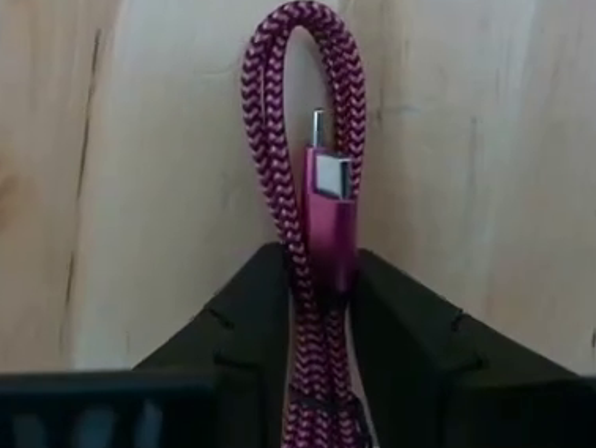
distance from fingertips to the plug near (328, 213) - 2.3 cm
